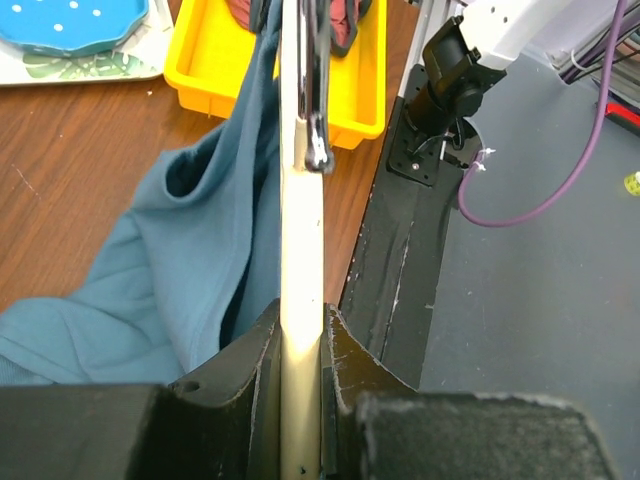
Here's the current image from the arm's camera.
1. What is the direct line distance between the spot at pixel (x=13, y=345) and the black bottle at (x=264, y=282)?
I can't spot any black bottle.
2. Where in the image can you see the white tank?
I can't see the white tank here.
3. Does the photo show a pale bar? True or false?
True
